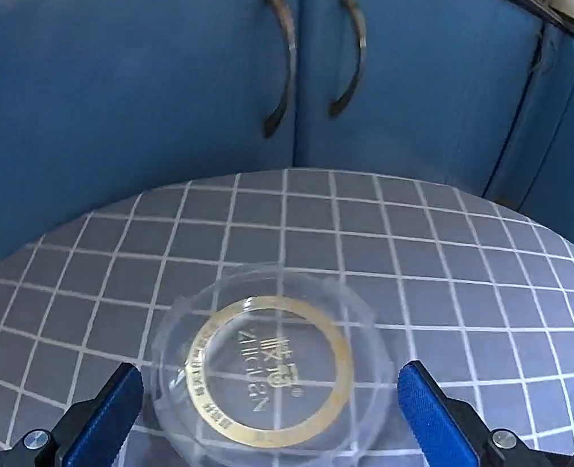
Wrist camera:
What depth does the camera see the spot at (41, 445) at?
About 0.054 m.
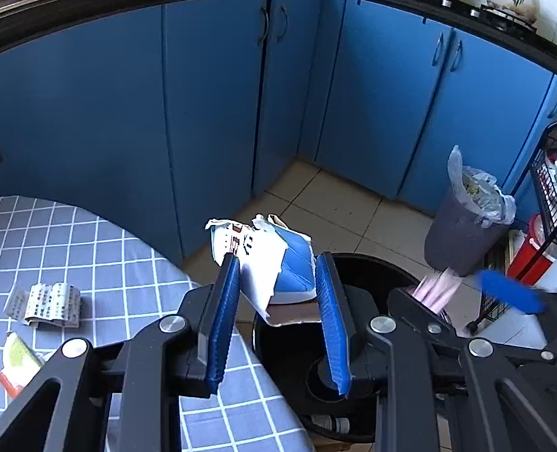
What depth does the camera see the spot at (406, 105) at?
About 1.014 m.
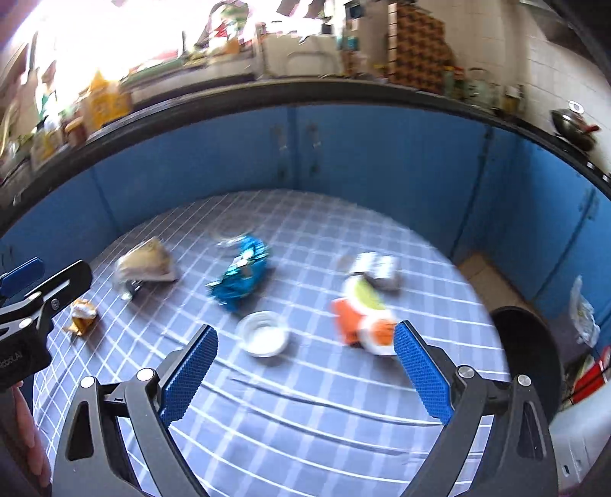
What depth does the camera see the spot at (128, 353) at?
About 0.175 m.
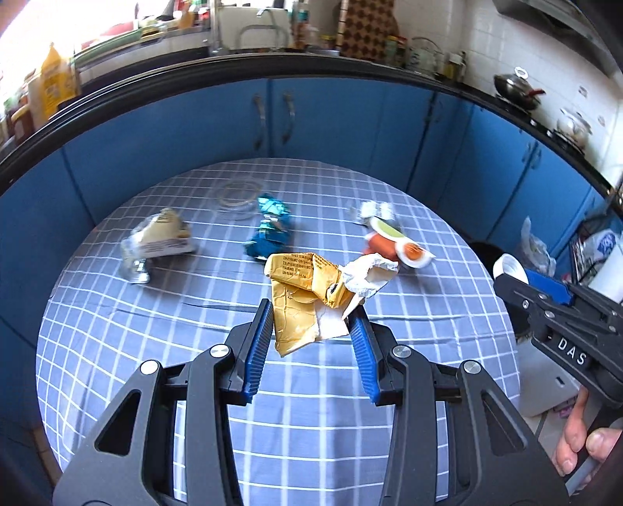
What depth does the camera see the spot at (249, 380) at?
About 0.067 m.
